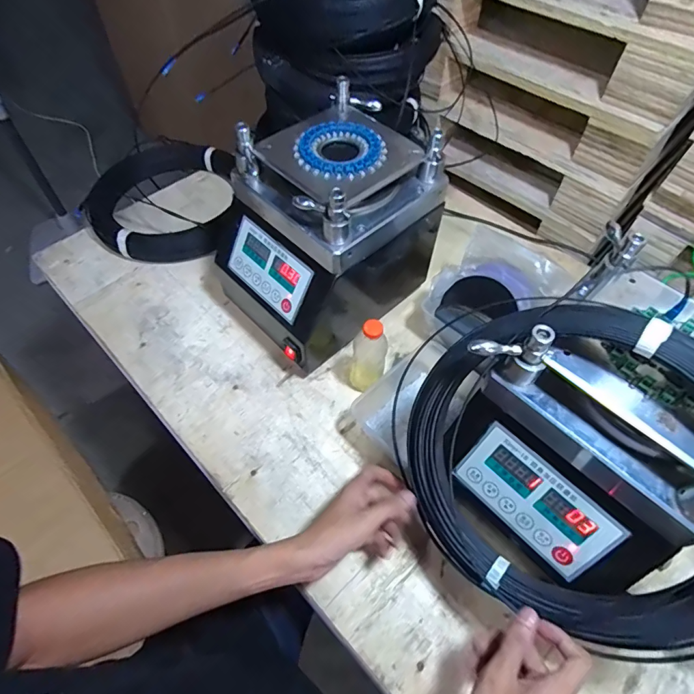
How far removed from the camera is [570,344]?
1.340 feet

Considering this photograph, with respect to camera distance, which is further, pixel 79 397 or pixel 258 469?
pixel 79 397

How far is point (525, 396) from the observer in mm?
424

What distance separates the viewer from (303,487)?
604 millimetres

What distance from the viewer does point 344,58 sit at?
0.728m

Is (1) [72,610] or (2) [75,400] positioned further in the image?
(2) [75,400]

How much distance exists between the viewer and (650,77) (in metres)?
0.701

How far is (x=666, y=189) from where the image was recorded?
76.2 cm

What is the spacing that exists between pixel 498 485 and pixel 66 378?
1567 millimetres

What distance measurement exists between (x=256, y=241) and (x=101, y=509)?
529mm

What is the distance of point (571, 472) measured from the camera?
495 millimetres

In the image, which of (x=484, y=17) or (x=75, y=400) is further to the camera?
(x=75, y=400)

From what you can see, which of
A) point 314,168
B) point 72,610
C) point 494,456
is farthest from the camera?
point 314,168

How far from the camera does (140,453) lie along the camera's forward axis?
1.542 metres

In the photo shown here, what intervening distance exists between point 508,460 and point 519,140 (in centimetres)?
76.8

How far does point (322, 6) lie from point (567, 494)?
0.795m

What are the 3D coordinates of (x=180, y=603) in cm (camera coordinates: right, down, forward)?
(-15.6, 24.0, 41.2)

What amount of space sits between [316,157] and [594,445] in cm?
44.7

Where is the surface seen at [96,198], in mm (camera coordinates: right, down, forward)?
(-512, -302, 899)

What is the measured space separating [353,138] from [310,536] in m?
0.497

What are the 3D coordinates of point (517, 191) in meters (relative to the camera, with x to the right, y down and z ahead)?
(0.399, -0.366, 1.034)

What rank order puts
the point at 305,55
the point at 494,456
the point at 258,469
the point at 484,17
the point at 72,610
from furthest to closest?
the point at 484,17 → the point at 305,55 → the point at 258,469 → the point at 494,456 → the point at 72,610

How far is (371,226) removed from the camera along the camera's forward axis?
559 mm
